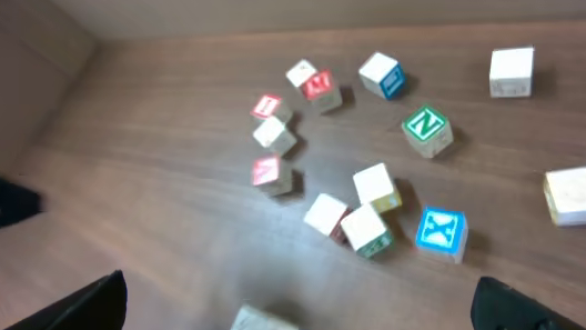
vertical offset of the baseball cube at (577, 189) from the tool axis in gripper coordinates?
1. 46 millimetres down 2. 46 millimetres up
1

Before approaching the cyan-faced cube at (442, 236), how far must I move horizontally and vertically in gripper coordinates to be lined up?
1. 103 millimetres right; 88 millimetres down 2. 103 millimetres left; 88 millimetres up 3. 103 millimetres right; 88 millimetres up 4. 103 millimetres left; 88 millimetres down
1

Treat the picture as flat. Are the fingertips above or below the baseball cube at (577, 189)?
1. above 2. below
2

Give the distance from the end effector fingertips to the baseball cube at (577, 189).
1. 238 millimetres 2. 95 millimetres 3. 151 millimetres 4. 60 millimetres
1

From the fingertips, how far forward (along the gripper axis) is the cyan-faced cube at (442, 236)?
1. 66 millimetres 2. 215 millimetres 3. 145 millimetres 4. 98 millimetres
3

